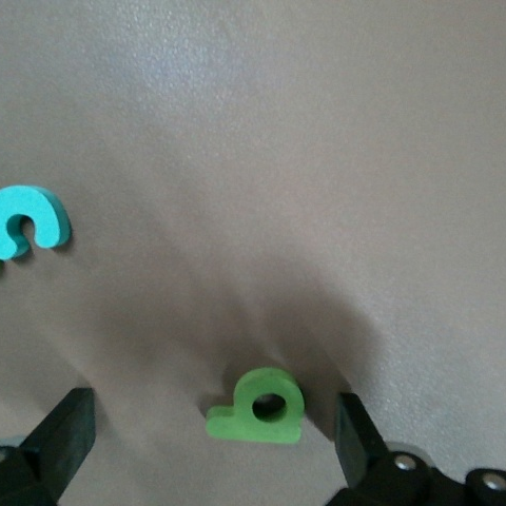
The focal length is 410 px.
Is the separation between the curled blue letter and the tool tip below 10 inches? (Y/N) Y
